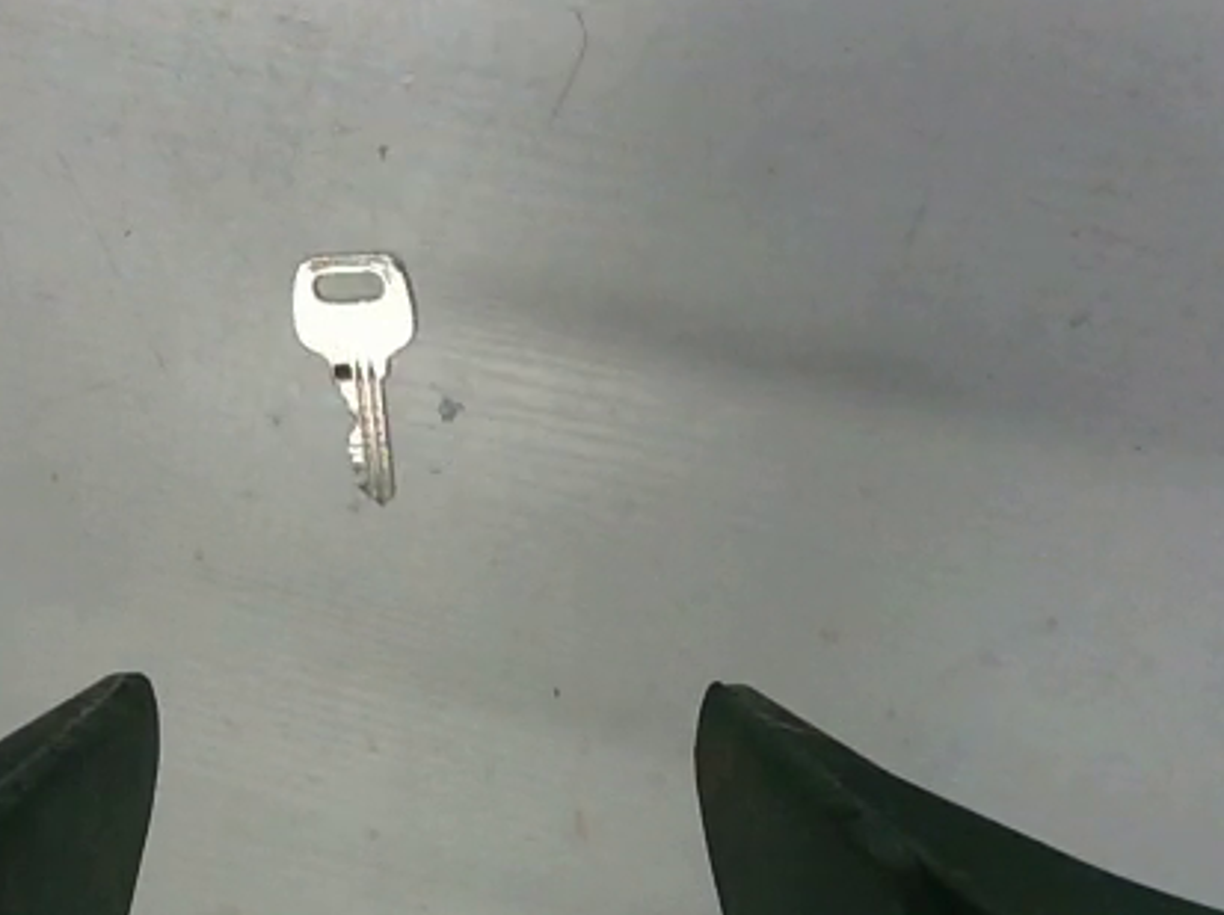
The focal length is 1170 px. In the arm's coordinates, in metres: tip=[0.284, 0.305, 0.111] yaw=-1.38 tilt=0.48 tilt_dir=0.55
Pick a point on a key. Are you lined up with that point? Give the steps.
Key: pixel (351, 297)
Going straight down, the gripper lands at: (519, 444)
Error right in the picture ≈ -0.034 m
Error up in the picture ≈ 0.029 m
Picture right, in the arm's axes = (cos(yaw), sin(yaw)) = (cos(-1.38), sin(-1.38)) = (0.190, -0.982)
Picture up, in the arm's axes = (-sin(yaw), cos(yaw)) = (0.982, 0.190)
Move = error right × picture right + error up × picture up = -0.034 × (0.190, -0.982) + 0.029 × (0.982, 0.190) = (0.022, 0.039) m
New position = tip + move = (0.284, 0.305) + (0.022, 0.039) = (0.306, 0.344) m
Distance to move = √(0.022² + 0.039²) = 0.045 m
Lined up (within 0.02 m)? 0.045 ≥ 0.02, so no
